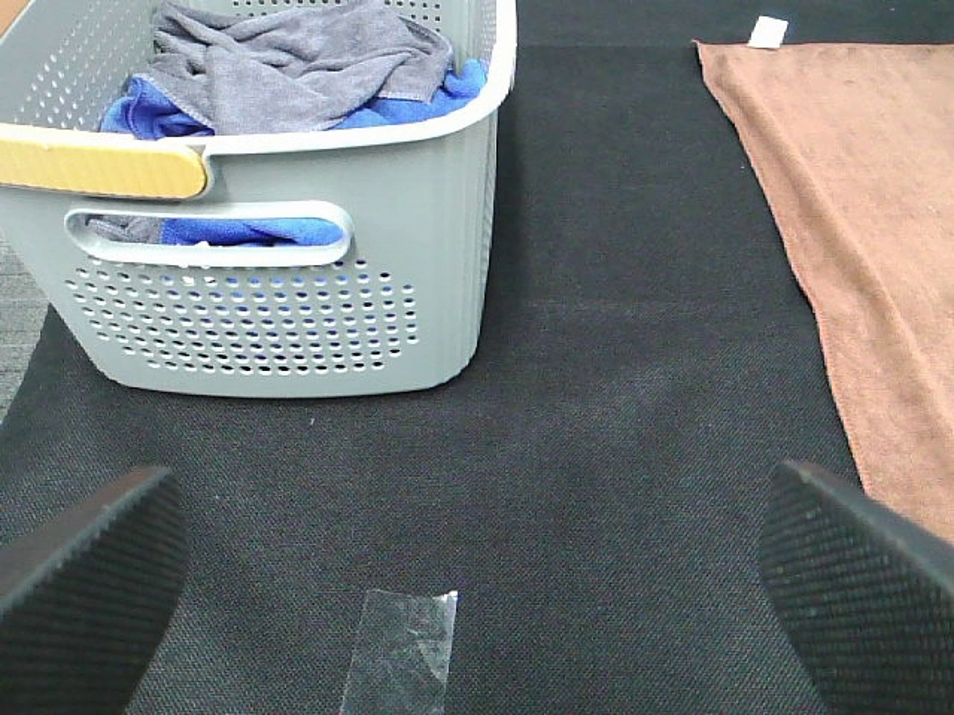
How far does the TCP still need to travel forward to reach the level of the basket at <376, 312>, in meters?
0.245
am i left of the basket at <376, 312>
No
